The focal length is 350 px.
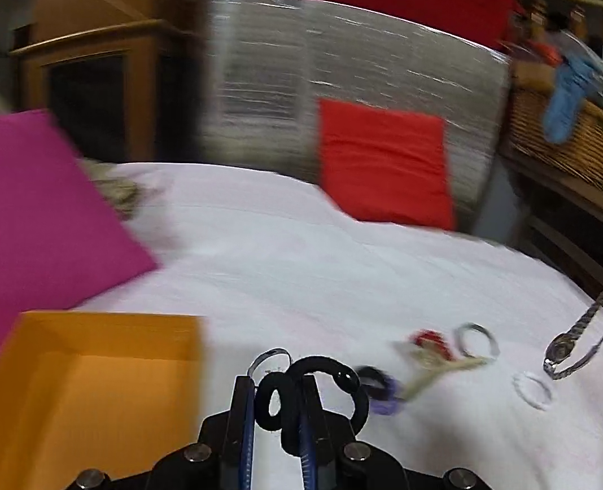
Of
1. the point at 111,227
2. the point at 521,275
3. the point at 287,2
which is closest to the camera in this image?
the point at 111,227

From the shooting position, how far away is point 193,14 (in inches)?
33.15

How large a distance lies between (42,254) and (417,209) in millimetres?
859

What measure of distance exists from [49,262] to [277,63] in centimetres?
86.2

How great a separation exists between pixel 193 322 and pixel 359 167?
28.63 inches

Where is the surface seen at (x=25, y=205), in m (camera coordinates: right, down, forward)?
(-0.334, -0.063, 0.327)

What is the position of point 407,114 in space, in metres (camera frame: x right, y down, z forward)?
(0.333, -0.416, 1.003)

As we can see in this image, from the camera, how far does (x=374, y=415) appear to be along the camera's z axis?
1.000ft

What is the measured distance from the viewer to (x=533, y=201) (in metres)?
1.130

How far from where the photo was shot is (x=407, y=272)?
573mm

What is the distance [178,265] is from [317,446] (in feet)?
1.619

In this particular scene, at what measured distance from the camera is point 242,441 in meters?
0.074

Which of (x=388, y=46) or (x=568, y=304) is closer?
(x=568, y=304)

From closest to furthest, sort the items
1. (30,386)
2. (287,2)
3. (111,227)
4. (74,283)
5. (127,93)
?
(30,386) → (74,283) → (111,227) → (127,93) → (287,2)

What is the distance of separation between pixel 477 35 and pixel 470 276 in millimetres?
844

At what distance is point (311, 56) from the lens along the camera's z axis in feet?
3.076

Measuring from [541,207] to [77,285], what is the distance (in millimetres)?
1457

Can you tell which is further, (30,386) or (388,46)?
(388,46)

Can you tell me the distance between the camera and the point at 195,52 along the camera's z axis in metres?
0.906

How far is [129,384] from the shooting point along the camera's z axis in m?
0.284

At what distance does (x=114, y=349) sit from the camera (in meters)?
0.304

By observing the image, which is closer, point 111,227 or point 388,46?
point 111,227

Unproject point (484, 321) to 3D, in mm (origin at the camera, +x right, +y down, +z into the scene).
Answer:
(278, 105, 464)
